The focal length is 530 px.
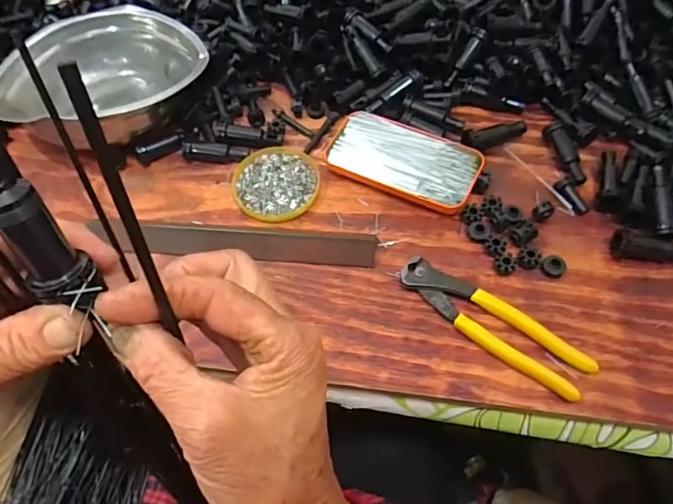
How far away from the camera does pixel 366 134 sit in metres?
0.53

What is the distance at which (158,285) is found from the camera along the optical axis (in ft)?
0.67

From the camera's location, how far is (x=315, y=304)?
0.46 metres

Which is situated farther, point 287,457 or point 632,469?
point 632,469

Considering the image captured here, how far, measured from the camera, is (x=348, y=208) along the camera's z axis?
1.677ft

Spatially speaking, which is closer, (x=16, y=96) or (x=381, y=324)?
(x=381, y=324)

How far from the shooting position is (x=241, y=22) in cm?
61.6

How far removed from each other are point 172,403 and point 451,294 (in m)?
0.30

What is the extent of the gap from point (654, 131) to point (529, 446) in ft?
2.49

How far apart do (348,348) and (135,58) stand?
15.88 inches

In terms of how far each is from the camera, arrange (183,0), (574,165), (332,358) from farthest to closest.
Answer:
1. (183,0)
2. (574,165)
3. (332,358)

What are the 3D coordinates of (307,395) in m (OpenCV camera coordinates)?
(-0.012, 0.059, 0.216)

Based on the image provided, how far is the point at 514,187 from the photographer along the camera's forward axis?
511mm

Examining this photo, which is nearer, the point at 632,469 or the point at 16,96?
the point at 16,96

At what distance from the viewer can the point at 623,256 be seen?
0.46 meters

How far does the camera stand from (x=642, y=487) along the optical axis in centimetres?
98.7

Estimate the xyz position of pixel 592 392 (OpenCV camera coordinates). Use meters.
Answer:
(0.198, 0.109, 0.411)

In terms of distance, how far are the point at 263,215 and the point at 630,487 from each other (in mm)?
926

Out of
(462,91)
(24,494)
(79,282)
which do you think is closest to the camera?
(79,282)

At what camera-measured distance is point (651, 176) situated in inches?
19.33

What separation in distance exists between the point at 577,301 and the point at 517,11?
1.130 feet

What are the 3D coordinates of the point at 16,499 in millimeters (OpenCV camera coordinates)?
(-607, 469, 989)

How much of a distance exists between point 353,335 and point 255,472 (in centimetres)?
24.7
